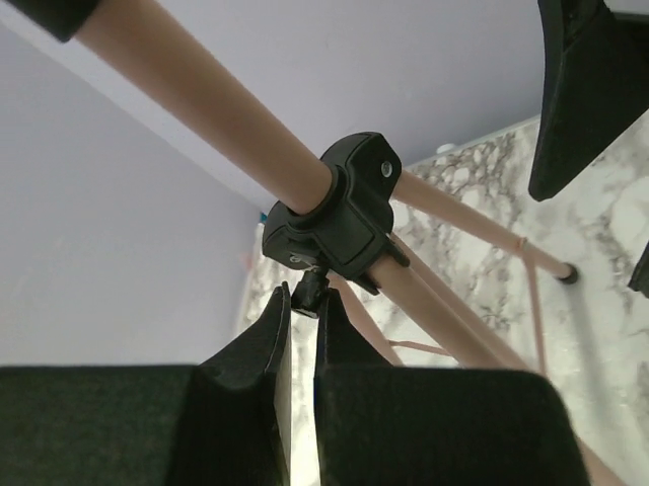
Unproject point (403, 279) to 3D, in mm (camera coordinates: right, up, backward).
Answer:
(25, -11, -135)

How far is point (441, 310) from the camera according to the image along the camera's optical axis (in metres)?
0.141

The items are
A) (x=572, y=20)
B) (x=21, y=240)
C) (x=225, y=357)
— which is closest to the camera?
(x=225, y=357)

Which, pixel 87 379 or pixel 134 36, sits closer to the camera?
pixel 87 379

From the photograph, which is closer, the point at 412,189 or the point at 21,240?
the point at 412,189

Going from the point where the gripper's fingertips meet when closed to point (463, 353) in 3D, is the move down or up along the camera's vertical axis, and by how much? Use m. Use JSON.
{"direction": "down", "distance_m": 0.020}

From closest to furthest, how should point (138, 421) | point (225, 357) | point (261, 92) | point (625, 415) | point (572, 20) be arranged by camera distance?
point (138, 421)
point (225, 357)
point (572, 20)
point (625, 415)
point (261, 92)

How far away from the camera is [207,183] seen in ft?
2.250

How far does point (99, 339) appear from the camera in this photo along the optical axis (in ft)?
1.599

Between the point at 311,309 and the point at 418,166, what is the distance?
47.4 centimetres

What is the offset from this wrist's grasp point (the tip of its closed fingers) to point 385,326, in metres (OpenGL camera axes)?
(0.076, -0.075, -0.326)

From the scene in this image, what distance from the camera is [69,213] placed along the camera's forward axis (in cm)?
49.2

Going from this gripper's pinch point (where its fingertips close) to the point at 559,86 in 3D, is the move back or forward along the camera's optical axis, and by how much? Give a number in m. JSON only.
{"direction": "forward", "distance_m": 0.042}

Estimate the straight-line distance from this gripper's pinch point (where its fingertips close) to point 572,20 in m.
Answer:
0.171

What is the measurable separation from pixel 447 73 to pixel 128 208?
0.466 metres

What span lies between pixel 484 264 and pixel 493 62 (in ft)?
0.820

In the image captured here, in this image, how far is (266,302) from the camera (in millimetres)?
632

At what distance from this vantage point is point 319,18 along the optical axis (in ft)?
1.470

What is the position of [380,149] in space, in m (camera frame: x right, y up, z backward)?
(0.021, 0.039, -0.156)

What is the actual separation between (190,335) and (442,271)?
37.5 centimetres

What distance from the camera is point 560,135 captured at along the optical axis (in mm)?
204

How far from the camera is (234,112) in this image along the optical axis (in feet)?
0.350

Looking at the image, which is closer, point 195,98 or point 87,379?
point 87,379

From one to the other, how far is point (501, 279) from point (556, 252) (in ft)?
0.191

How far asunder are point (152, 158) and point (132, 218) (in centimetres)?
10.8

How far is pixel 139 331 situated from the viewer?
0.529 metres

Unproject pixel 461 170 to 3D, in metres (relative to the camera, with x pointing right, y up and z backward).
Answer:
(0.174, 0.101, -0.515)
